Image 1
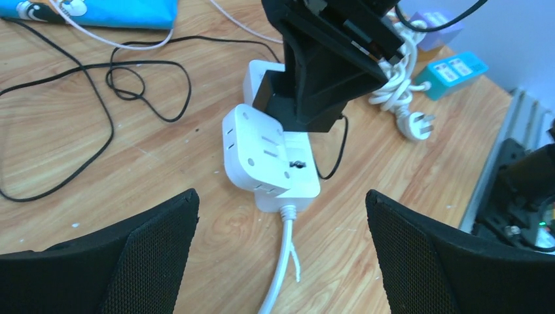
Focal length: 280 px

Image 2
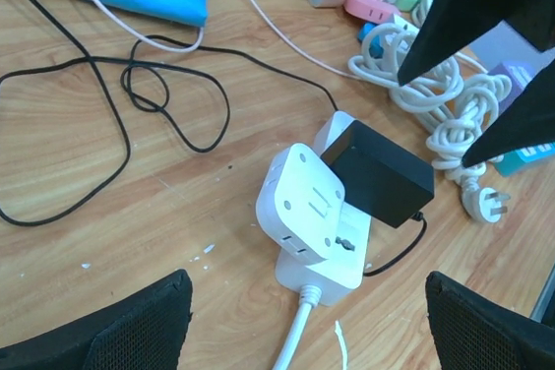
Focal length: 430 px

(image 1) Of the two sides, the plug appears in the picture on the right.
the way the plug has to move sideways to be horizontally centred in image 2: left.
